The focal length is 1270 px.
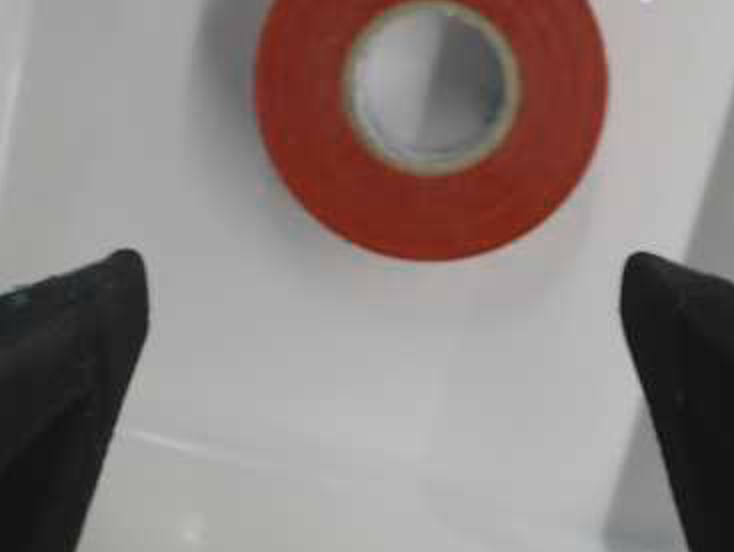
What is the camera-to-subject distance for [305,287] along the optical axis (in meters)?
0.29

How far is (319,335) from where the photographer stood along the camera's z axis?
0.29 m

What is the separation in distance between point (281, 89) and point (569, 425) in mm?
102

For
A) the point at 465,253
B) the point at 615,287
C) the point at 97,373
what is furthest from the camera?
the point at 615,287

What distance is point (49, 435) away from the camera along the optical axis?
14.2 centimetres

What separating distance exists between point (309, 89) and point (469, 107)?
3.8 centimetres

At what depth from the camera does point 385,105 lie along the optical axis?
27.6cm

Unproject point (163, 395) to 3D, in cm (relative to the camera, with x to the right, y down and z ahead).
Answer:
(-4.7, 2.7, 29.5)

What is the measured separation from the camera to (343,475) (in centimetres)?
29.6

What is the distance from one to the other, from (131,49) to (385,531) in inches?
4.80

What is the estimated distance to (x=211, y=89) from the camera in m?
0.28

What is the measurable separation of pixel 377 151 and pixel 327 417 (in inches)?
2.72

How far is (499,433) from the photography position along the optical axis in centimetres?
29.3

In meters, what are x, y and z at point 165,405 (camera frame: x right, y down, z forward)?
(-0.047, 0.030, 0.296)

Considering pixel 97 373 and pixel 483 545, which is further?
pixel 483 545

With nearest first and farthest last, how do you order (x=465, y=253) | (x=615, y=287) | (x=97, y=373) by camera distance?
(x=97, y=373), (x=465, y=253), (x=615, y=287)

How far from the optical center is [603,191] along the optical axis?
28.0cm

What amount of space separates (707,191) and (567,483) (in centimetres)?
7.4

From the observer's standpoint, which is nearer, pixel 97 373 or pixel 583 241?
pixel 97 373

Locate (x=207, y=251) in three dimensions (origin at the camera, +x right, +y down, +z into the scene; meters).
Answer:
(-0.036, -0.006, 0.287)

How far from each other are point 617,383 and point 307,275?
0.07 metres

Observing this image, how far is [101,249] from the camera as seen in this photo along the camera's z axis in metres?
0.29
